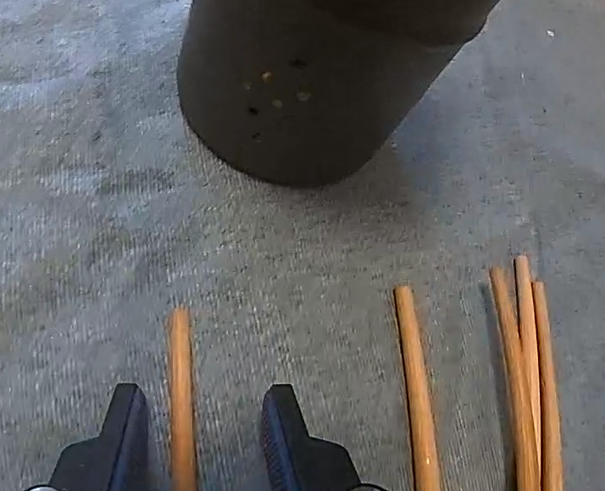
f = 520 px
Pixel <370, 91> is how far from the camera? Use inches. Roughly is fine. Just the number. 5
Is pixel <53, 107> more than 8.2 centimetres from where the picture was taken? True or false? true
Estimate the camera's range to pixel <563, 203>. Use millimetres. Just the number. 205
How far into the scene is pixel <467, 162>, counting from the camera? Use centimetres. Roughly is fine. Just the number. 19
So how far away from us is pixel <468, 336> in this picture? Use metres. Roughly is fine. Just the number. 0.16
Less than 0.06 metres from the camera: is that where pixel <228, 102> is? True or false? false
